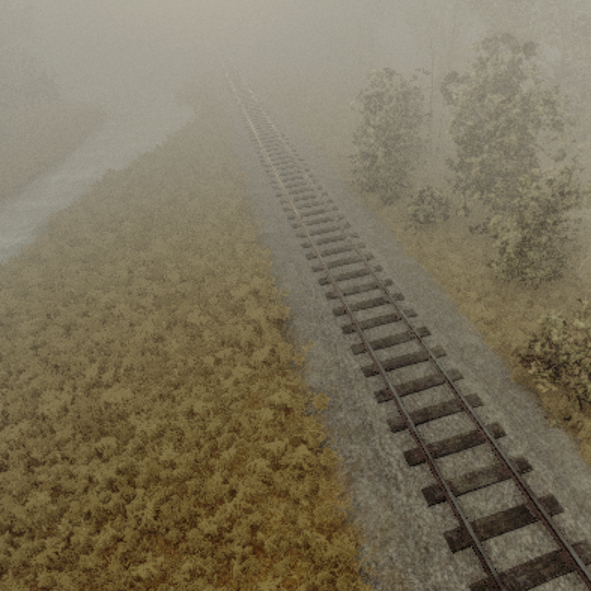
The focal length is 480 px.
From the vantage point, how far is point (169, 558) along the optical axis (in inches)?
440

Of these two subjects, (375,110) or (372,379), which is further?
(375,110)

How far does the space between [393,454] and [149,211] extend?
1995 centimetres

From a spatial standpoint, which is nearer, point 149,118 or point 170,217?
point 170,217

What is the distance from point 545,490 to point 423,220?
40.9 ft

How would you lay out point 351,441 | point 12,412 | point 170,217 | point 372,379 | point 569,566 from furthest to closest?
point 170,217 → point 12,412 → point 372,379 → point 351,441 → point 569,566

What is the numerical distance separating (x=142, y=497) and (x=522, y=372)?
10244 mm

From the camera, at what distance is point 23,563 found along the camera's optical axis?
11.6m

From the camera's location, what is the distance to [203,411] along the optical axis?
14.1m

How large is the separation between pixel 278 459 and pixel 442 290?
824 cm

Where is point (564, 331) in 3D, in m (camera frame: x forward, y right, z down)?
(10.78, 6.22, 0.81)

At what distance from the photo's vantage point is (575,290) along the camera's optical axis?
15792 mm

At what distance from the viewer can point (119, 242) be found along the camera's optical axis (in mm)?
23456

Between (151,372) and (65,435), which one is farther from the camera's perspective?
(151,372)

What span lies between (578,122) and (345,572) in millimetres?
25915

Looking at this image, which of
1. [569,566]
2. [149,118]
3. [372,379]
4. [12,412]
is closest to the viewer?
[569,566]

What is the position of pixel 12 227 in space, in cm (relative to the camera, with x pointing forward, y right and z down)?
(2775, -1557, -391)

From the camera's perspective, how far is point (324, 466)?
12.1 m

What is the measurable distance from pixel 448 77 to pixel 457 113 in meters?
2.86

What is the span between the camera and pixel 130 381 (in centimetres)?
1586

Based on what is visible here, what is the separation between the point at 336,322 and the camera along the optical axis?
51.9ft
